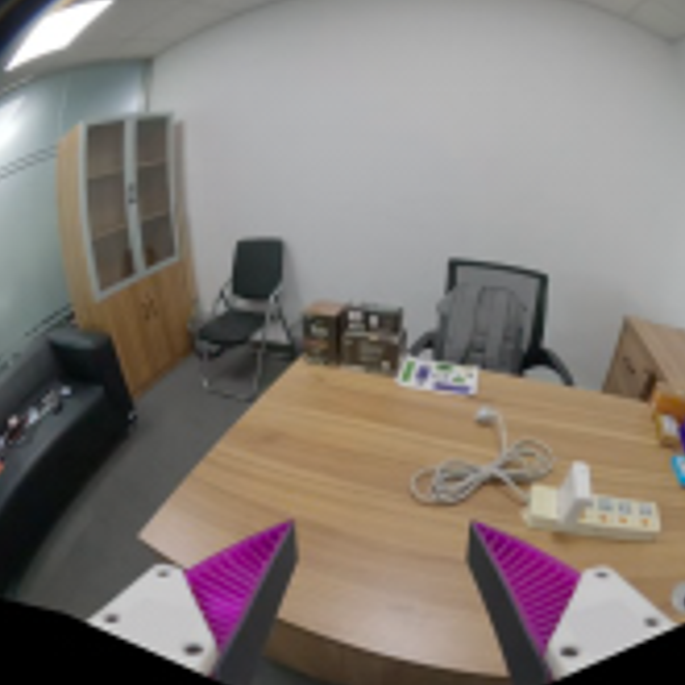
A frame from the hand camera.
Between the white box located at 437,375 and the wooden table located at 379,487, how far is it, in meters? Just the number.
0.39

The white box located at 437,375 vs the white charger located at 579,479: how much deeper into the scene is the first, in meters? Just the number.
0.47

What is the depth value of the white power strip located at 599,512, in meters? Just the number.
0.43

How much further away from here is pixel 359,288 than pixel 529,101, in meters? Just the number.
0.80

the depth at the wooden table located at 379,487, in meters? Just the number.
0.58

